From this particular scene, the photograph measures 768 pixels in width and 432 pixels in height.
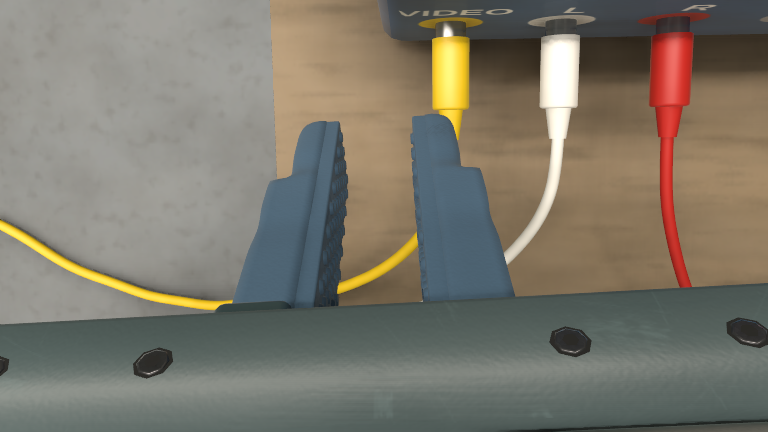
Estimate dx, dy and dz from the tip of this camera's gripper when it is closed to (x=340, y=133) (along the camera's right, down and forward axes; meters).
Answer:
(-0.010, -0.003, -0.009)

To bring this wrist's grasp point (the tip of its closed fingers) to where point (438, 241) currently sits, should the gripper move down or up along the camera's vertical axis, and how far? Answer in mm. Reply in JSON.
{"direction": "down", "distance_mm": 23}

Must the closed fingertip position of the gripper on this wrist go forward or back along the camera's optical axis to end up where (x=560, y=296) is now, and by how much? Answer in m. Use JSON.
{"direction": "back", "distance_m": 0.085}

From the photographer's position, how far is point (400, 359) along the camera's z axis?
0.231ft

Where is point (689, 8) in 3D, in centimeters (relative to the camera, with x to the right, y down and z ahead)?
(9.1, -6.1, 17.7)

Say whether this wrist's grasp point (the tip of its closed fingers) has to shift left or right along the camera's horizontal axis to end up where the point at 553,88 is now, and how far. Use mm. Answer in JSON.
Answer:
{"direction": "right", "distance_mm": 56}

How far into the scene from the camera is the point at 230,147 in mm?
249

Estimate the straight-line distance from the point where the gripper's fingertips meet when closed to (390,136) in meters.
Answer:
0.085

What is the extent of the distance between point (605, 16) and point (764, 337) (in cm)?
14.4

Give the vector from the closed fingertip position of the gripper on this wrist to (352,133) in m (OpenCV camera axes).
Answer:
(-0.012, -0.016, 0.084)

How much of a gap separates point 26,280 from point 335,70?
0.163 meters

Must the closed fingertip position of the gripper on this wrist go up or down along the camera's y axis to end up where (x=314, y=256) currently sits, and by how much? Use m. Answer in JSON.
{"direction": "down", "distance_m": 0.025}

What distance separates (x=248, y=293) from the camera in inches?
3.99

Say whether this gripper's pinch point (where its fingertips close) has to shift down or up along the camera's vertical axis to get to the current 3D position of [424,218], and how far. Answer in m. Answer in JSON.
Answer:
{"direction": "down", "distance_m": 0.018}

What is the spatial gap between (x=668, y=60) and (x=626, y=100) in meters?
0.051

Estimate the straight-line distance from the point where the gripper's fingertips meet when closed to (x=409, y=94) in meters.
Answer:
0.088

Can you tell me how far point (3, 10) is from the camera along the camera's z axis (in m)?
0.244

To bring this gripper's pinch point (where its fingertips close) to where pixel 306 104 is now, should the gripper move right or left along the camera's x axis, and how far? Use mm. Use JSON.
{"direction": "left", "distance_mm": 30}

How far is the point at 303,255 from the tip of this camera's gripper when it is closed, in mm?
60

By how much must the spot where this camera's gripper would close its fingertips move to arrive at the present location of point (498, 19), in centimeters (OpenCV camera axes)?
(3.8, -4.5, 2.7)
